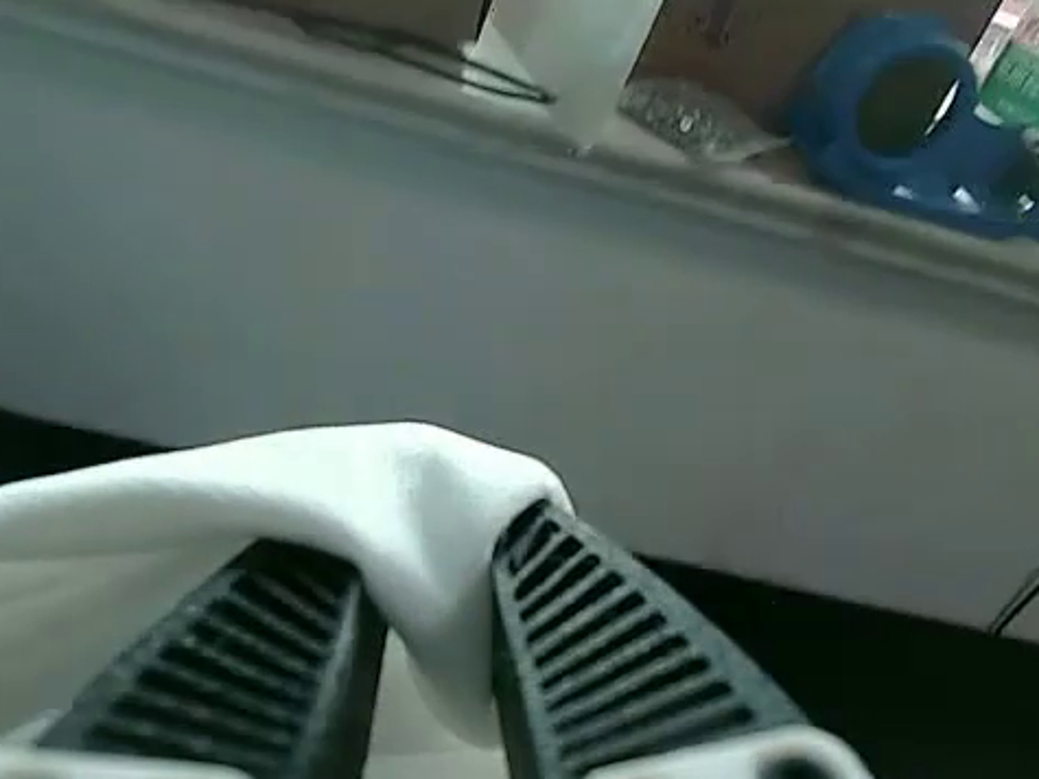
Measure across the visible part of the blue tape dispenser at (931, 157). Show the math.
Physical span ≈ 13.7 cm
Opposite edges: (832, 46), (1002, 237)
Span in the image = sqrt((1002 - 832)^2 + (237 - 46)^2) = 256 px
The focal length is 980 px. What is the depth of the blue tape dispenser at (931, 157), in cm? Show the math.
Depth = focal length * physical span / span in the image = 980 * 13.7 / 256 = 52.4 cm
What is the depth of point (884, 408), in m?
0.59
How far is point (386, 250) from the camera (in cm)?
54.2
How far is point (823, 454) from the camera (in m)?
0.61
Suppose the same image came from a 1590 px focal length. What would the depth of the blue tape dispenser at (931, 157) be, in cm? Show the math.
Depth = focal length * physical span / span in the image = 1590 * 13.7 / 256 = 85.1 cm
